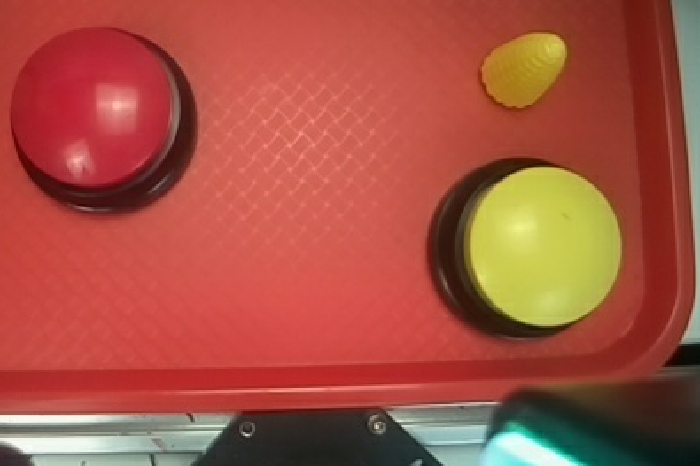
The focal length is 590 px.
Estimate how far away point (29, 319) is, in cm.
27.6
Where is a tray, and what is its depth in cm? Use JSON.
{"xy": [266, 348], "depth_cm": 27.9}
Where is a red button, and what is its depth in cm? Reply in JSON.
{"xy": [98, 112], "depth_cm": 23.1}
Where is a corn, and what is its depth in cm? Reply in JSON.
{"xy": [523, 69], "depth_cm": 25.7}
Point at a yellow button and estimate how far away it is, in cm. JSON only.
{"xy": [543, 247], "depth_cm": 24.5}
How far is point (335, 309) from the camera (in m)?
0.280
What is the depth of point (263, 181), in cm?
28.2
